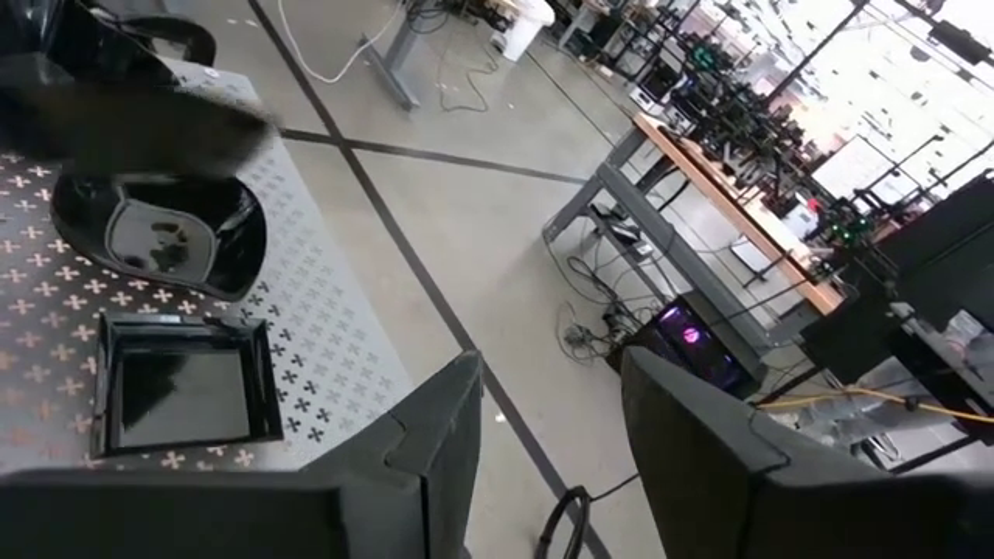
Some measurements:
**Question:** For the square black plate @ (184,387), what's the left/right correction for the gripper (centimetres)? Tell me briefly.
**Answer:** The lateral offset of the square black plate @ (184,387) from the gripper fingertips is 14.4cm left.

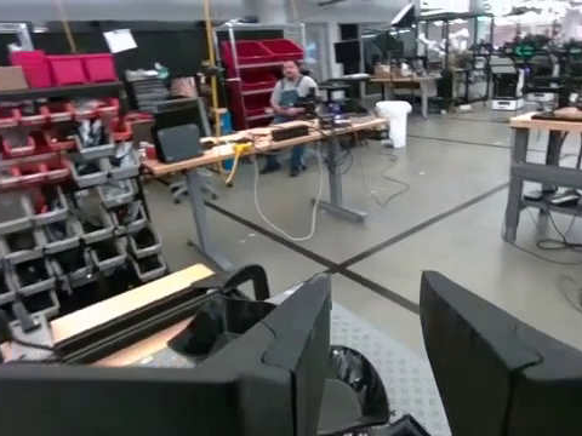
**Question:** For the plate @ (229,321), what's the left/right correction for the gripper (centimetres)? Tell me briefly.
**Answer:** The lateral offset of the plate @ (229,321) from the gripper fingertips is 12.1cm left.

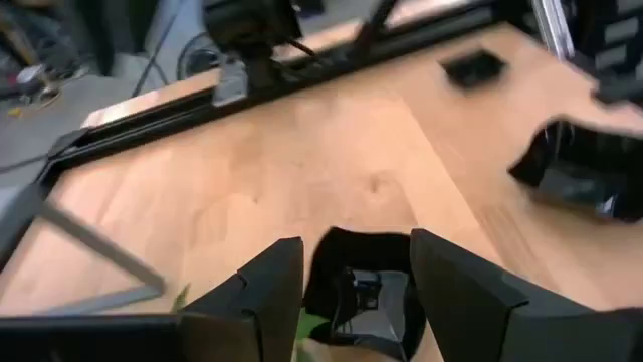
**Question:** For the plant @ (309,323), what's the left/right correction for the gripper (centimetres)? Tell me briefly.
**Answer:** The lateral offset of the plant @ (309,323) from the gripper fingertips is 2.1cm left.

